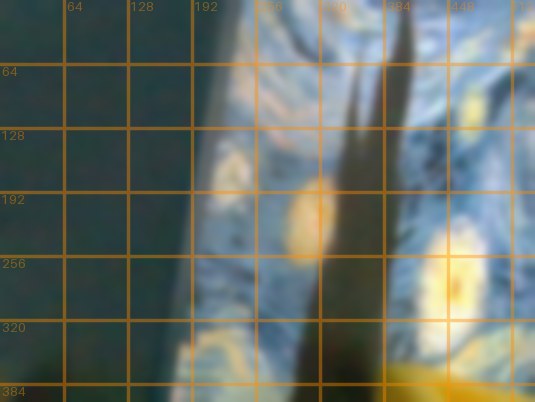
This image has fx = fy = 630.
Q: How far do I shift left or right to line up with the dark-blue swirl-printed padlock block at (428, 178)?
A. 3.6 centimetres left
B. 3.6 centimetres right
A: B.
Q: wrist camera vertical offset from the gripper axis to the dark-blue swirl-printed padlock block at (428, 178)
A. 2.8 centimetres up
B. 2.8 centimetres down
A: A.
